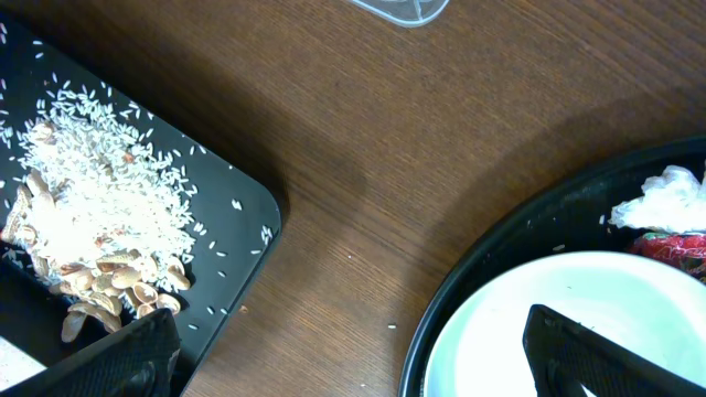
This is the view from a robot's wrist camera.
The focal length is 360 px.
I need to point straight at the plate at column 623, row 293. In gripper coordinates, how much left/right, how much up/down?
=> 16.5 centimeters to the right / 7.4 centimeters down.
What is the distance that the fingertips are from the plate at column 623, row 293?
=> 20.6 centimeters.
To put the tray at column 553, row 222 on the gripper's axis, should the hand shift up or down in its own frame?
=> Down.
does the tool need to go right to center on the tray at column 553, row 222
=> Yes.
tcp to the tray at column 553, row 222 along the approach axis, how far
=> 11.7 centimeters.
